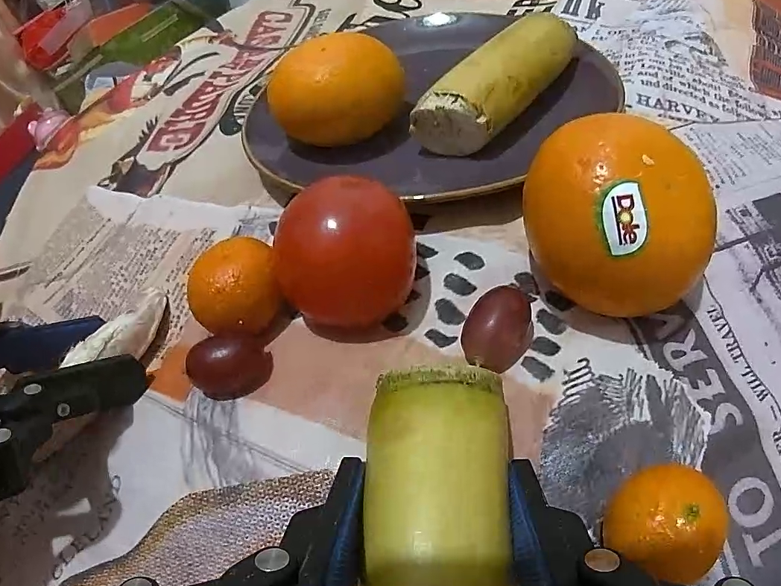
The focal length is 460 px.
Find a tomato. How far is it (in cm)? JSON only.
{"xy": [343, 236], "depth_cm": 12.6}
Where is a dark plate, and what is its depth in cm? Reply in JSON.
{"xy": [426, 44], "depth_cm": 23.5}
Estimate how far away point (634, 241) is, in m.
0.111
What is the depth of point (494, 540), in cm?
9.4
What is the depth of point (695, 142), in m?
0.175
